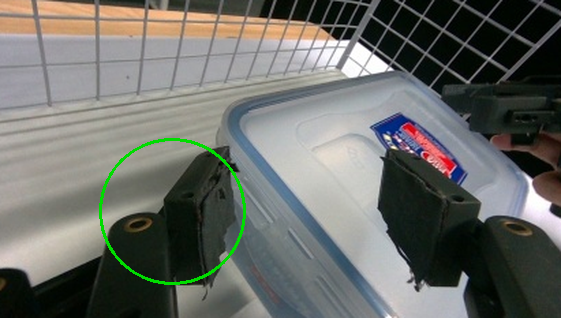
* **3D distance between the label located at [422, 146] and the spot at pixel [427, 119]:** 3.8 centimeters
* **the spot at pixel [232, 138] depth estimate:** 11.9 centimeters
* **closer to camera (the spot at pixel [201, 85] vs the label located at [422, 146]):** The label located at [422, 146]
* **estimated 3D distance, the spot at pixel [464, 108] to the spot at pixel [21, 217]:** 28.8 centimeters
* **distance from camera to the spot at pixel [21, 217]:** 12.5 centimeters
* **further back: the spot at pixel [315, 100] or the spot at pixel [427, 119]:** The spot at pixel [427, 119]
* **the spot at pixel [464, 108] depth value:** 23.5 centimeters
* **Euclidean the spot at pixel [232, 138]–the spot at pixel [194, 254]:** 5.6 centimeters
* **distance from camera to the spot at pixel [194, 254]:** 7.3 centimeters
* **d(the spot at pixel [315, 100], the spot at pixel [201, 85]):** 10.5 centimeters
